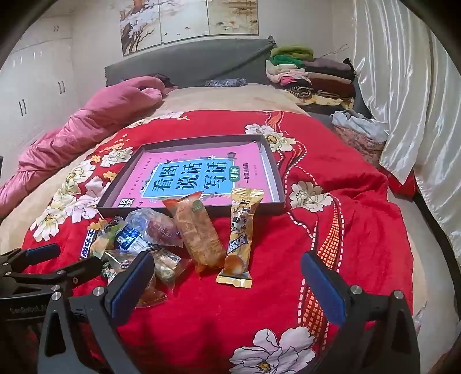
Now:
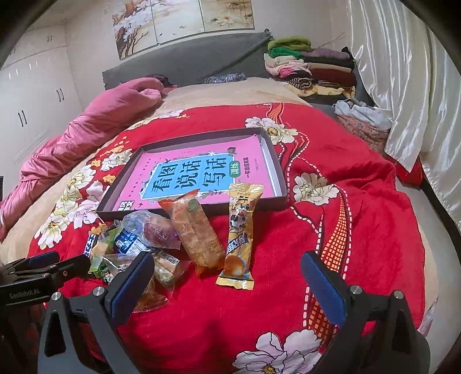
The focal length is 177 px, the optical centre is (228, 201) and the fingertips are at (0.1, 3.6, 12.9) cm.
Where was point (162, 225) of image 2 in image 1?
[166, 223]
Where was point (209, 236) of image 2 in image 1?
[210, 236]
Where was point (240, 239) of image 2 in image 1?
[241, 239]
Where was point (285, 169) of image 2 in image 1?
[283, 176]
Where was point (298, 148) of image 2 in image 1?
[296, 157]
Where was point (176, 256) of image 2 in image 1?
[177, 254]
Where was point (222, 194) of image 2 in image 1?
[223, 197]
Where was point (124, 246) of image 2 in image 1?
[126, 243]
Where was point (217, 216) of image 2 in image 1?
[219, 218]
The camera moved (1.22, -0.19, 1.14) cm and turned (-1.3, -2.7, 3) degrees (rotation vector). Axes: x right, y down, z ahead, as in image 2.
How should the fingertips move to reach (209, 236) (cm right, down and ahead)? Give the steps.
Match in image 1: (210, 236)
Lens distortion: too large to triangulate
Depth by eye ≈ 18.7 cm
Right of the camera = (x − centre x) × depth ÷ focal length = (209 − 228) × 18.7 ÷ 177 = -2.0 cm
Down from the camera = (y − centre y) × depth ÷ focal length = (236 − 201) × 18.7 ÷ 177 = 3.7 cm
Offset = (right, down, depth) − fingertips = (-2.0, 3.7, 18.7) − (0.1, 3.6, 12.9) = (-2.1, 0.1, 5.8) cm
Between the fingers? no
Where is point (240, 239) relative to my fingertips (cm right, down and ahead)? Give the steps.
Match in image 1: (241, 239)
Lens distortion: small
Corrected for the turn = (241, 239) rotated by (1.3, 2.7, -3) degrees = (251, 234)
Parallax in x = 251 − 240 = 11 px
Pixels from centre = 251 − 228 = 23 px
Depth = (focal length × move right − pixels from centre × move ahead) ÷ parallax = (177 × 1.22 − 23 × 1.14) ÷ 11 = (215.94 − 26.22) ÷ 11 = 189.72 ÷ 11 = 17.2 cm
Right of the camera = (x − centre x) × depth ÷ focal length = (240 − 228) × 17.2 ÷ 177 = 1.2 cm
Down from the camera = (y − centre y) × depth ÷ focal length = (239 − 201) × 17.2 ÷ 177 = 3.7 cm
Offset = (right, down, depth) − fingertips = (1.2, 3.7, 17.2) − (0.1, 3.6, 12.9) = (1.1, 0.1, 4.3) cm
Between the fingers? no
